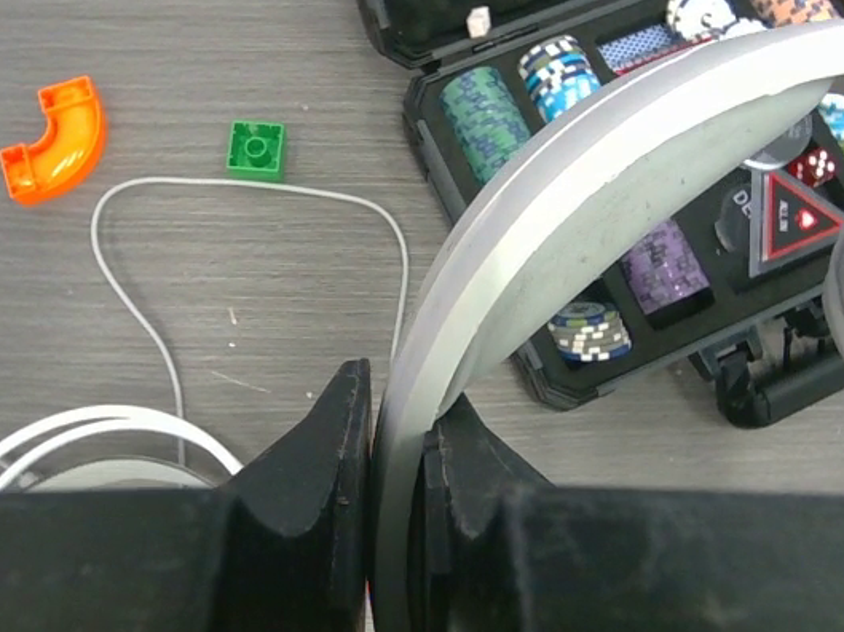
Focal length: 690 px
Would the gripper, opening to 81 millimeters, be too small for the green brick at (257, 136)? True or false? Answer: False.
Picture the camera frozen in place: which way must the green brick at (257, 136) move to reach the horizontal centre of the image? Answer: Right.
